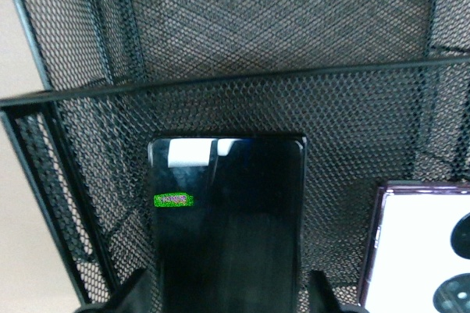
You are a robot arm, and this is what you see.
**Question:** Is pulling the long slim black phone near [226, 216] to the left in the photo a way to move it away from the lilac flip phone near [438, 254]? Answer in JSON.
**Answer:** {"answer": "yes"}

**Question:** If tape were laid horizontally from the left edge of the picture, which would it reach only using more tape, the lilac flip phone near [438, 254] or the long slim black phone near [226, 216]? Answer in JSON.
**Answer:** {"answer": "the lilac flip phone"}

